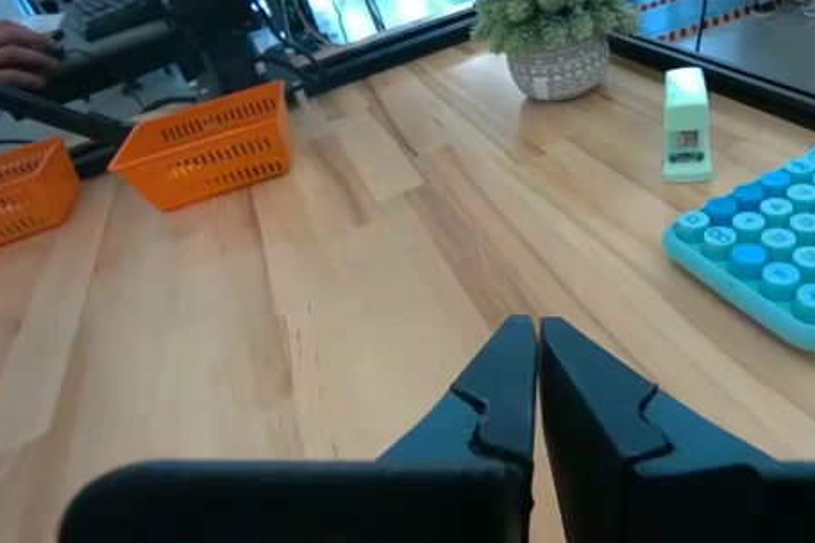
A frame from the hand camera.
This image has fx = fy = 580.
To look directly at the orange slotted bin seen at (201, 152), should a person facing the camera head-on turn left or right?
Right.
After flipping this image so left swaps with right, is the orange slotted bin seen at (201, 152) on the left or right?
Right.
Compared with the spot now at the image centre, does the potted plant slip out of the picture earlier or later when the camera turns left?
Earlier.
